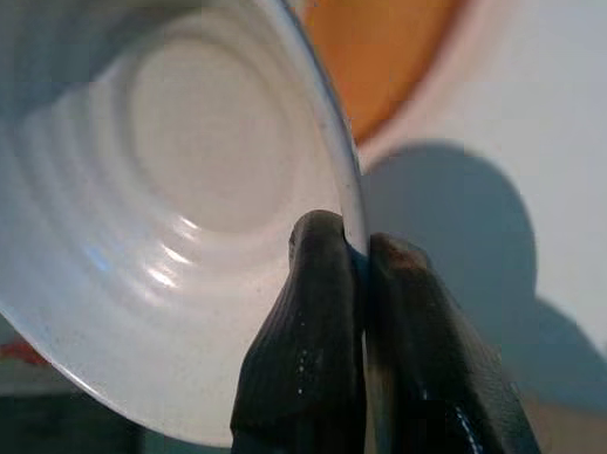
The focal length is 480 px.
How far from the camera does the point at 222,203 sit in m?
0.161

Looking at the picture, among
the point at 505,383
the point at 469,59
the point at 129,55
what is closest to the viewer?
the point at 505,383

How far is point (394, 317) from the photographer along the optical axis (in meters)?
0.070

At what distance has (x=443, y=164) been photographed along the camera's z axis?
0.220 metres

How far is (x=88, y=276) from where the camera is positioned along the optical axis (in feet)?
0.592

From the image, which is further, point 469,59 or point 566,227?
point 469,59

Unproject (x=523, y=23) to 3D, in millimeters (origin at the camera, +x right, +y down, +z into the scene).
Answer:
(85, -79, 178)

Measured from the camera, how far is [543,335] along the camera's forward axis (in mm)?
166

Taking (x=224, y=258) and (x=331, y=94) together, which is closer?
(x=331, y=94)

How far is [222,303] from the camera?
6.67 inches

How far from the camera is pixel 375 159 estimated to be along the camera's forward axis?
0.923ft

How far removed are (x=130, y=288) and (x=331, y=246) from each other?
0.123 meters

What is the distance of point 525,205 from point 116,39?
0.498 ft

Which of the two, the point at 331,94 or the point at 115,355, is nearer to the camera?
the point at 331,94

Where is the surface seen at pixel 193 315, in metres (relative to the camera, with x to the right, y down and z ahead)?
(-0.039, 0.032, 0.173)

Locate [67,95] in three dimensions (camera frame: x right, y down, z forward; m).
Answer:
(-0.079, -0.044, 0.159)

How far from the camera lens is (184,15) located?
12.8cm

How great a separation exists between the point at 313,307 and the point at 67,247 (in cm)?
14.3

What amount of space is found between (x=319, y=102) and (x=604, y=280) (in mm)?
121

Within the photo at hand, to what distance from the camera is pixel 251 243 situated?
6.32 inches

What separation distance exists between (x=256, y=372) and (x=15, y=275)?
14.8 cm

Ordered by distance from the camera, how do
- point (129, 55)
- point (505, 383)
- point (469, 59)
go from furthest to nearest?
point (469, 59) → point (129, 55) → point (505, 383)
